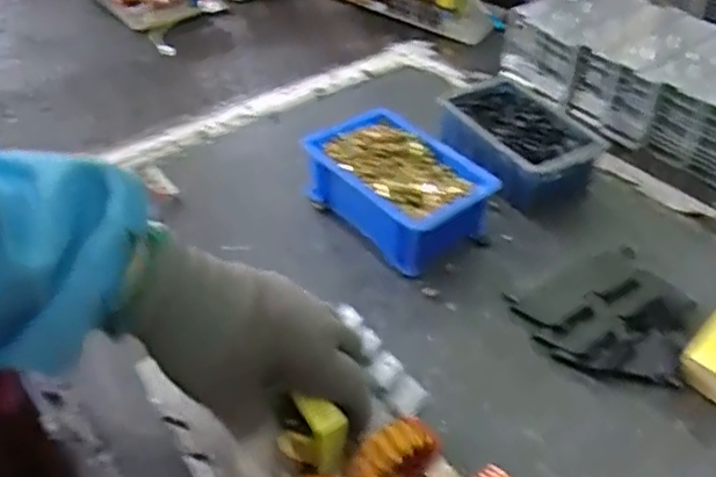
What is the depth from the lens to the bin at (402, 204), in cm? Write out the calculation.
Edge pixels: (311, 134), (474, 239)
True span parallel to the image plane ≈ 16.2 cm
Span in the image = sqrt((474 - 311)^2 + (239 - 134)^2) = 194 px
Focal length ≈ 710 px
Distance = focal length * true span / span in the image = 710 * 16.2 / 194 = 59.3 cm
